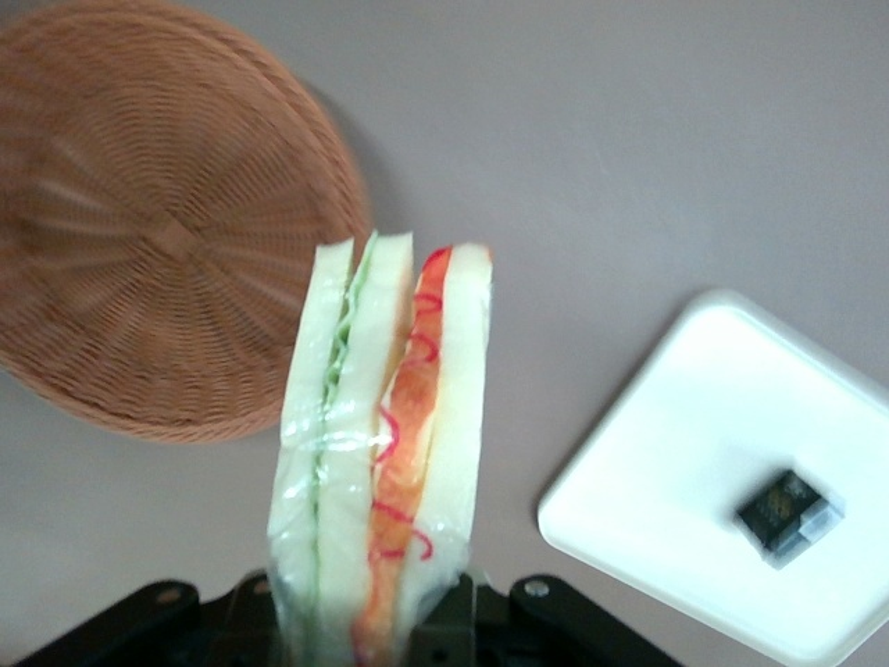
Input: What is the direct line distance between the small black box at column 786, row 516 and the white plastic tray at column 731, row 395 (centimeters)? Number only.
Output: 11.8
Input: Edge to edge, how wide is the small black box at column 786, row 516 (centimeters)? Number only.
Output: 6.5
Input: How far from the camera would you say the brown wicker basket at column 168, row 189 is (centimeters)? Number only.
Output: 39.2
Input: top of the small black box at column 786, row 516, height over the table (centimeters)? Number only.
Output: 4.4
